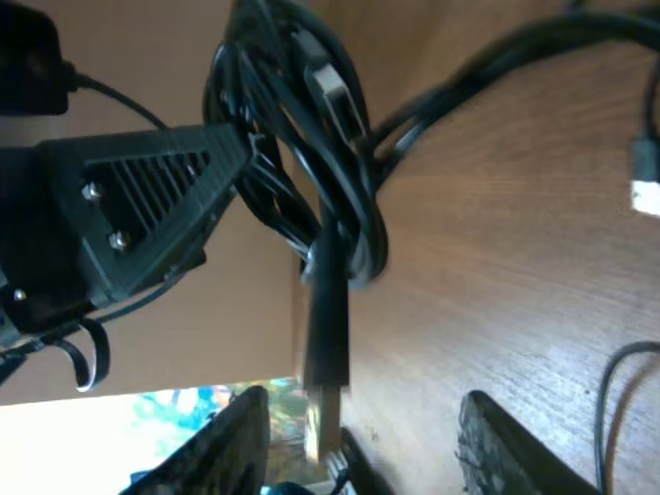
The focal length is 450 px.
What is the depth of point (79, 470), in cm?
230.8
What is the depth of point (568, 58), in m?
0.212
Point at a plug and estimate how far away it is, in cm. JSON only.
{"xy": [651, 151], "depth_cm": 17.1}
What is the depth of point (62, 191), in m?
0.169
